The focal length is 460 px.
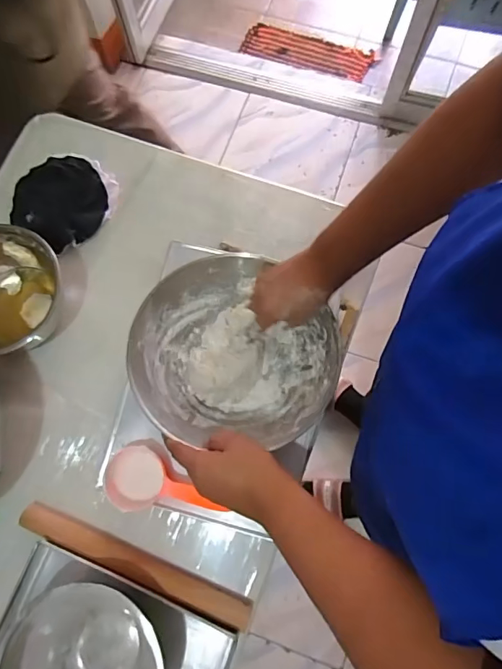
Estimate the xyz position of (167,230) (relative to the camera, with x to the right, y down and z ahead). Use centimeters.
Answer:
(-12.6, -15.5, 68.0)

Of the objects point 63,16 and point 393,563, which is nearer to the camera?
point 393,563

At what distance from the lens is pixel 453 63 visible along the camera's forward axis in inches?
73.95

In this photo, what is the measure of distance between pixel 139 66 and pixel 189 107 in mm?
259

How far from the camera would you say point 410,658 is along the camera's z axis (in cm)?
31.2

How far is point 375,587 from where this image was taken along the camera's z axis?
13.57 inches

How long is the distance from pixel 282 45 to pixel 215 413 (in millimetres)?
1837

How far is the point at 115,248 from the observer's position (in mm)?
670

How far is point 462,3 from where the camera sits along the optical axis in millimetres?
1316

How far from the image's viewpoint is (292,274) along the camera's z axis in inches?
19.11

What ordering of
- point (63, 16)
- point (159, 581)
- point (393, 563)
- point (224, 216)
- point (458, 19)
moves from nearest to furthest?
1. point (393, 563)
2. point (159, 581)
3. point (224, 216)
4. point (63, 16)
5. point (458, 19)

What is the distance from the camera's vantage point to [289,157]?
1.562m

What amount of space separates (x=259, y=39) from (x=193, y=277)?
1.751 m

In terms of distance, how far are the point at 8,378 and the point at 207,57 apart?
145.3cm

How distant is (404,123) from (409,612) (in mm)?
1592

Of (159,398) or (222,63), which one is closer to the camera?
(159,398)

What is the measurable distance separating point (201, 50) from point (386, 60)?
707 mm

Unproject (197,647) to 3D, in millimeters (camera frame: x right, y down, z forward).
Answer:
(-62, 363, 520)

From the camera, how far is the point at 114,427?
60.0cm

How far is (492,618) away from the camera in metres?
0.216

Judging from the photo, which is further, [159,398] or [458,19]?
[458,19]

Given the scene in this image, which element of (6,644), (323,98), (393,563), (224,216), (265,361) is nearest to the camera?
(393,563)

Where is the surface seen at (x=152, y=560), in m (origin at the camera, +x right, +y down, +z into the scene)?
(-0.121, 0.279, 0.551)
